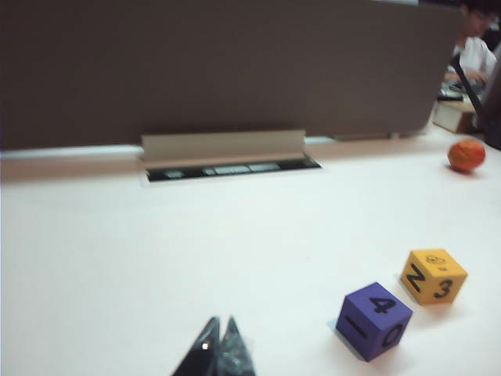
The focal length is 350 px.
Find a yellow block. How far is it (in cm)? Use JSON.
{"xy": [434, 277], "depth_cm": 42.9}
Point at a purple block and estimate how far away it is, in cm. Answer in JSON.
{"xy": [373, 319], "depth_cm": 35.8}
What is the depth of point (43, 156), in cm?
70.0
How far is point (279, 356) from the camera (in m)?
0.367
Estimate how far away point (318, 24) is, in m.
0.741
